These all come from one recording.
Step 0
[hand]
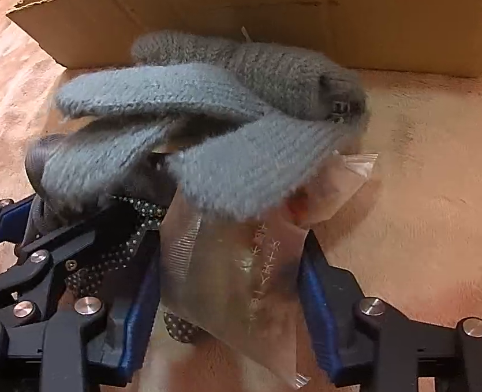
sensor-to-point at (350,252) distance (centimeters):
13.2
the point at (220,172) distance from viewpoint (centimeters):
8.6
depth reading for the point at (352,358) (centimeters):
6.9
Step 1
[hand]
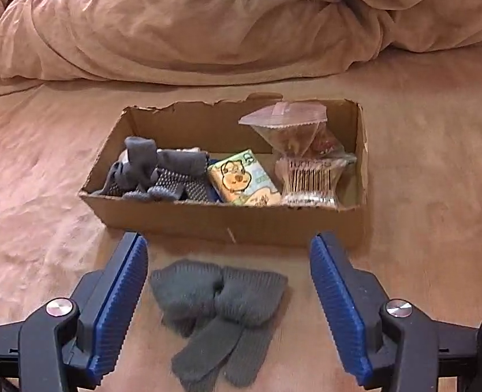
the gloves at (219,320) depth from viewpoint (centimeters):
26.2
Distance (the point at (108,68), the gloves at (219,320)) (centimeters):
44.8
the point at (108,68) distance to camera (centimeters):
52.6
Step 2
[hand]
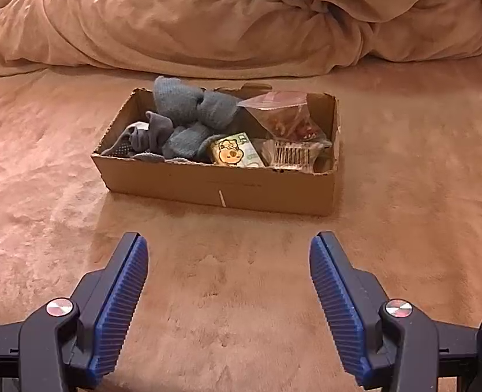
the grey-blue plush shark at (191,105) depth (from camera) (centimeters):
38.6
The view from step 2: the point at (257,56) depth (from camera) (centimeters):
52.0
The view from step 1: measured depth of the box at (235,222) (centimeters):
28.6
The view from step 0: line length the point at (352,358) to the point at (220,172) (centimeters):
5.3
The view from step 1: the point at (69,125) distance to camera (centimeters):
51.8
